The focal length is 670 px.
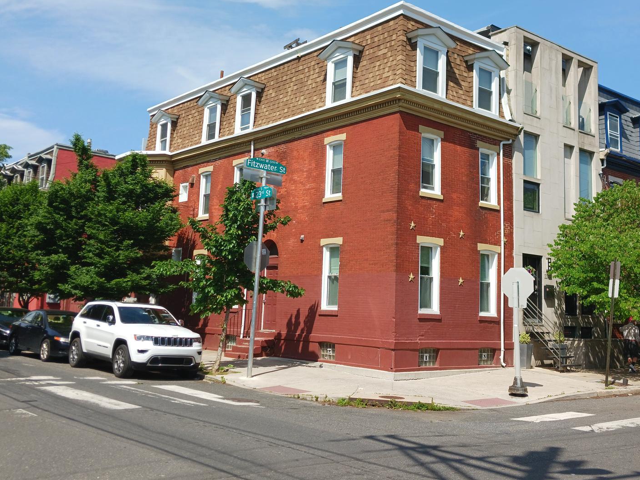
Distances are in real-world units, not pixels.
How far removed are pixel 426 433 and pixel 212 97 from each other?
69.0ft

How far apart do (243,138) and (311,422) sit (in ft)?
55.7

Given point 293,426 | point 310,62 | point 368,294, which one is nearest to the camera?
point 293,426

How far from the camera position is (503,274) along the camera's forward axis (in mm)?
21771

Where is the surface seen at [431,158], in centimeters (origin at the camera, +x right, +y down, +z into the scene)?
(352, -258, 2092)

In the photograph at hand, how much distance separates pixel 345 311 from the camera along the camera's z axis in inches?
812

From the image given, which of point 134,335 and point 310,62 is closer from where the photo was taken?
point 134,335

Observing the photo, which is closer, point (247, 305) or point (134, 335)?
point (134, 335)

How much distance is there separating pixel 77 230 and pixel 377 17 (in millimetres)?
14453

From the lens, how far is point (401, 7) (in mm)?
20607

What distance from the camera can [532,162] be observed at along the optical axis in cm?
2414

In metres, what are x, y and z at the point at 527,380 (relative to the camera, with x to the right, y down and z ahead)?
(5.84, 3.94, 18.77)

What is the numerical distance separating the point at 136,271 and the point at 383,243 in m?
11.5

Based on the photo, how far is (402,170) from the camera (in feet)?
64.7

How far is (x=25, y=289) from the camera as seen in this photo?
110 ft

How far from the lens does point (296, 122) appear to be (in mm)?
23491

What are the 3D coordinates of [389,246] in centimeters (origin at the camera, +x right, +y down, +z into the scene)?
(203, 17, 1948)

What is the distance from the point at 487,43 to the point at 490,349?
10.6 metres

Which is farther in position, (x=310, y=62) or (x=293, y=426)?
(x=310, y=62)

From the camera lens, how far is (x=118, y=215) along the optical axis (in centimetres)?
2607

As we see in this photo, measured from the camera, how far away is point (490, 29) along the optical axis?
82.0ft

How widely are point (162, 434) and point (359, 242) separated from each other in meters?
11.9

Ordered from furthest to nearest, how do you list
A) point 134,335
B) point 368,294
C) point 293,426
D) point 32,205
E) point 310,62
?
point 32,205 > point 310,62 > point 368,294 > point 134,335 > point 293,426
